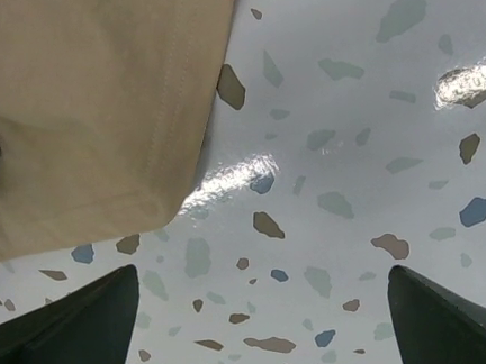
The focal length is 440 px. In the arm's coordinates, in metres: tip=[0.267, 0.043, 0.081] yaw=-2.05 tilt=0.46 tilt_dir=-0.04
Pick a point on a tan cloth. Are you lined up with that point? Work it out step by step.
Tan cloth: at (86, 48)
Where the gripper would land: (295, 191)
Offset right in the image ≈ -0.095 m
Offset up in the image ≈ 0.064 m
Image right, in the arm's axes = (cos(yaw), sin(yaw)) = (cos(-2.05), sin(-2.05)) = (-0.461, -0.887)
Image up, in the arm's axes = (-sin(yaw), cos(yaw)) = (0.887, -0.461)
Move = offset right * image right + offset up * image up = -0.095 * (-0.461, -0.887) + 0.064 * (0.887, -0.461) = (0.101, 0.055) m
Target = tip + move = (0.267, 0.043) + (0.101, 0.055) = (0.368, 0.098) m
Distance to move = sqrt(0.101^2 + 0.055^2) = 0.115 m
Lined up (within 0.02 m)? 0.115 >= 0.02, so no
